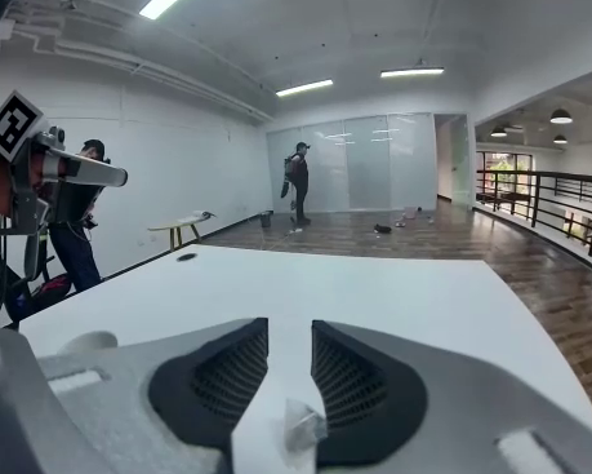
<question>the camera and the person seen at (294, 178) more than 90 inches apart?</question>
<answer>Yes</answer>
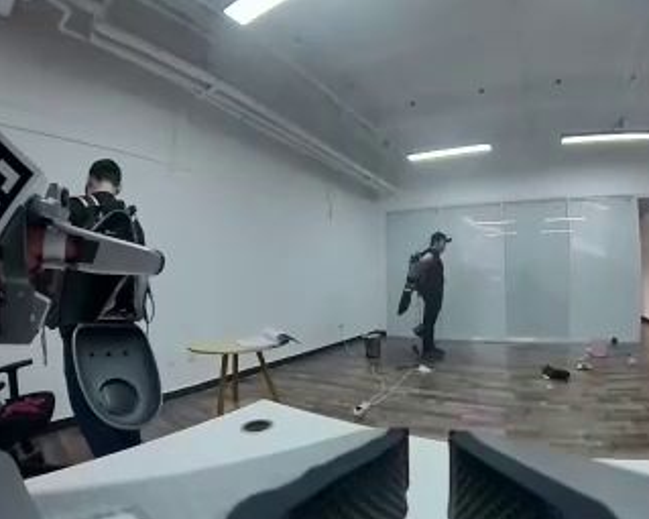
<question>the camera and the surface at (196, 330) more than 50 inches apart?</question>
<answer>Yes</answer>
